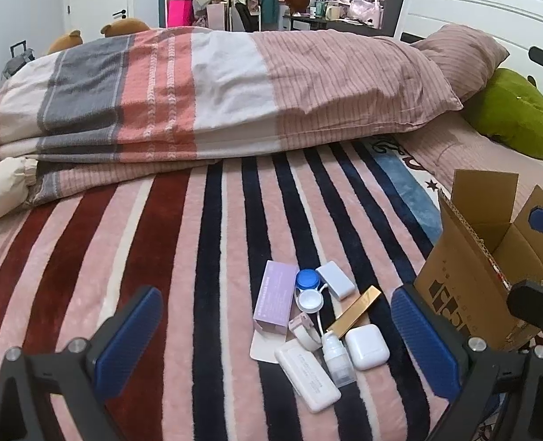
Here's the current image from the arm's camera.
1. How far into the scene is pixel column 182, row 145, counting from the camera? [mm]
489
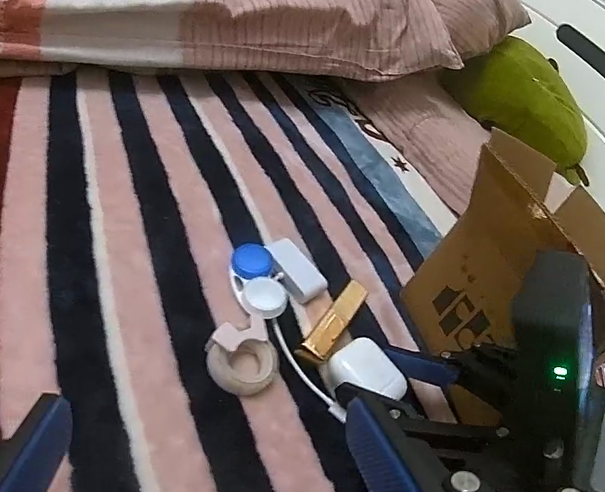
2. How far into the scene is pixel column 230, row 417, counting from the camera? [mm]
218
